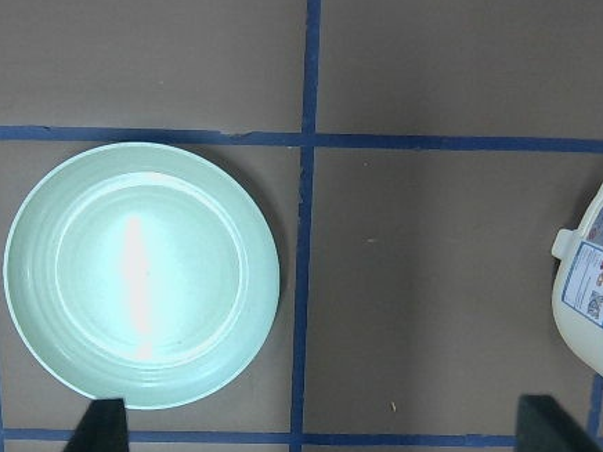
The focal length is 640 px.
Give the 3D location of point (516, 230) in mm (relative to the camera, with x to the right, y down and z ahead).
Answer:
(162, 3, 491)

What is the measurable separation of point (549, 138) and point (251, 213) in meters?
0.228

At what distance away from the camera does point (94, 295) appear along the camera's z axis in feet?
1.551

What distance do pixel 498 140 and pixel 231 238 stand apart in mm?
210

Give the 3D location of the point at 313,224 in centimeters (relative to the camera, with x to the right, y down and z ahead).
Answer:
(0.9, -0.1, 48.2)

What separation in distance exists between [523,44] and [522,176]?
3.73 inches

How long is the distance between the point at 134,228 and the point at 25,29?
162 millimetres

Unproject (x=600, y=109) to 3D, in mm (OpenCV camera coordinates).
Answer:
(220, -85, 487)

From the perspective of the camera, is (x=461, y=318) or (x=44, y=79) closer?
(x=44, y=79)

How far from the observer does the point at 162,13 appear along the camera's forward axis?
460 millimetres

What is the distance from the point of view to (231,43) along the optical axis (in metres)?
0.465

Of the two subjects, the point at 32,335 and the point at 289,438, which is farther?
the point at 289,438

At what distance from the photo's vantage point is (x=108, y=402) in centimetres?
13.8

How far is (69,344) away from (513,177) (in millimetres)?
356

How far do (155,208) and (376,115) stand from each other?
177 millimetres

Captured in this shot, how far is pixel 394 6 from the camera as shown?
0.471 m

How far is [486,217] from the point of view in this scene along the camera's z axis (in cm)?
48.9

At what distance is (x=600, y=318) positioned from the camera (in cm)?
40.5

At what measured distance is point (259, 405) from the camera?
49.2 cm

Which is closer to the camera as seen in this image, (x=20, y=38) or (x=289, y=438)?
(x=20, y=38)

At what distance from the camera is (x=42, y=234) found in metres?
0.463
